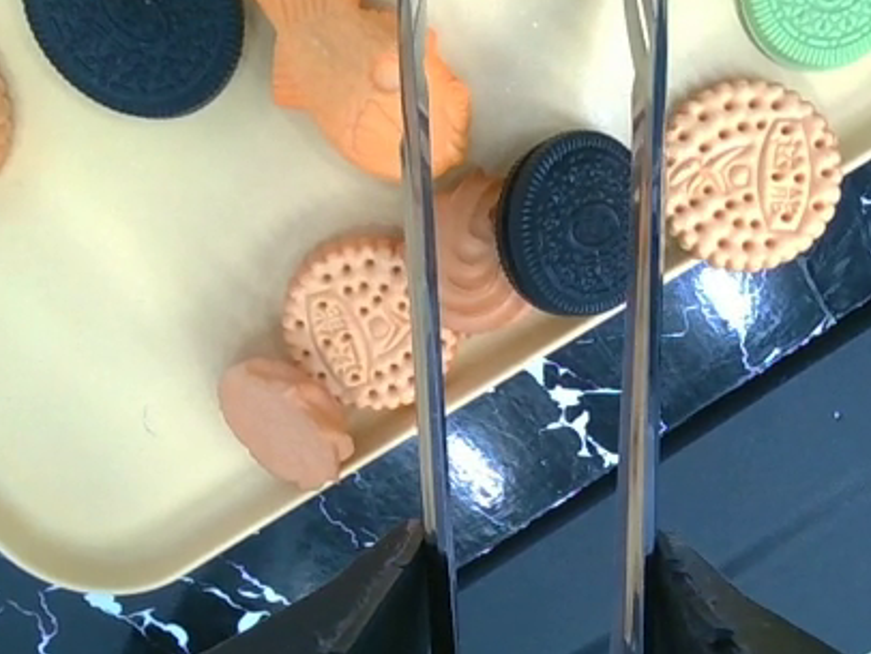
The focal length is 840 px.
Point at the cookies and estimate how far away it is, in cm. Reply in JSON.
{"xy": [131, 13], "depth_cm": 18.6}
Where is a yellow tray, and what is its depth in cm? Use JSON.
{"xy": [123, 410], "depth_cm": 24.0}
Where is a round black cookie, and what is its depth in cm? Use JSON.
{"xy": [571, 224], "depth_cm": 20.6}
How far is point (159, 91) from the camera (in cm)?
19.4
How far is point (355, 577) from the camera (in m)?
0.114
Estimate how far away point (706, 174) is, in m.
0.214
